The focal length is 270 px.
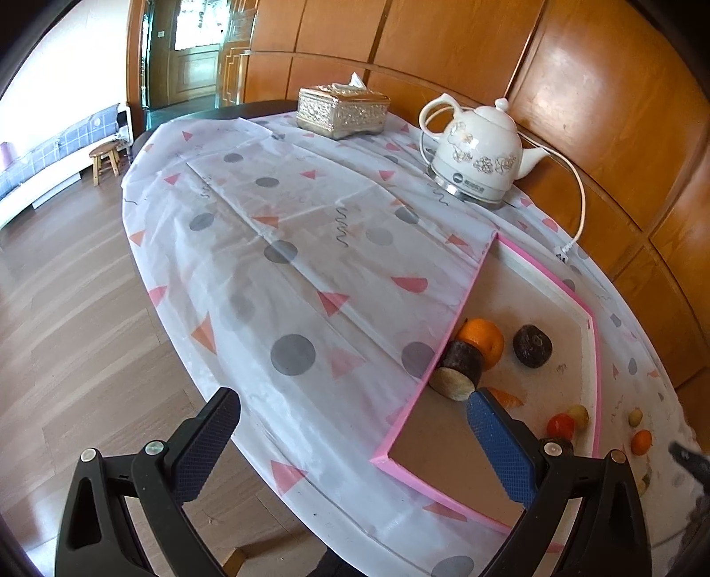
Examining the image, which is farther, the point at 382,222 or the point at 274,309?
the point at 382,222

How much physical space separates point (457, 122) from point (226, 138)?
0.407 metres

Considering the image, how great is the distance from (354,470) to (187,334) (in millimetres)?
164

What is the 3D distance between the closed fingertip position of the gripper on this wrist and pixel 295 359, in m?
0.064

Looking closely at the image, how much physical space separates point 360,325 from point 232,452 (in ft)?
1.879

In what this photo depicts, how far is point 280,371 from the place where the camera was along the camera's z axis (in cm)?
17.5

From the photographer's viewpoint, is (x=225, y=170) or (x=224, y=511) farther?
(x=224, y=511)

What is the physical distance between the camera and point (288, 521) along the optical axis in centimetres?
47.9

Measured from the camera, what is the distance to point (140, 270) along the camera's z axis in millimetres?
218

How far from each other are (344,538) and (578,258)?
1.886 ft

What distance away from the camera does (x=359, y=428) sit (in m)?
0.163

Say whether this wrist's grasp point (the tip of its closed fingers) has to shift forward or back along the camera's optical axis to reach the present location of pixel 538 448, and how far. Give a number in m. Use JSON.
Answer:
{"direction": "back", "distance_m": 0.068}

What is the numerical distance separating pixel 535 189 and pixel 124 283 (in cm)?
124.1

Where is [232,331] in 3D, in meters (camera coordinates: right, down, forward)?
(-0.090, 0.017, 0.190)

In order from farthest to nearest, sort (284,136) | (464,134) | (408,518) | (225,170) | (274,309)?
(284,136) → (464,134) → (225,170) → (274,309) → (408,518)

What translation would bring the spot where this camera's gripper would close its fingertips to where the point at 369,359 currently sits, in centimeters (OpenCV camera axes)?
(1.2, 0.1, 6.2)

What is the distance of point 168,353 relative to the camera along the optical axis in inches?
25.37

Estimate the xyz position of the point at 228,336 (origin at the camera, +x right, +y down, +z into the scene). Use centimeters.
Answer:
(-9.4, 2.1, 19.0)

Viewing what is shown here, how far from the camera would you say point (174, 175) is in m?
0.290

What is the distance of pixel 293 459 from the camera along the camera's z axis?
0.156m

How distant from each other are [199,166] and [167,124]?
0.162 metres

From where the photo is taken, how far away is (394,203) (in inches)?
13.00

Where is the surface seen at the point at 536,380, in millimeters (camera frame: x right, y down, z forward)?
(174, 68, 211)

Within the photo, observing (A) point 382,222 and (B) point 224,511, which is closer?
(A) point 382,222

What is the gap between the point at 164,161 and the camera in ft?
1.009

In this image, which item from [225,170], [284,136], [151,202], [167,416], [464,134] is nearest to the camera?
[151,202]

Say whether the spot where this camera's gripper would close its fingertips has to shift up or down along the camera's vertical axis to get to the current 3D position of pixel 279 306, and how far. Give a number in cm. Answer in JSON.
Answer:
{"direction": "up", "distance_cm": 3.7}
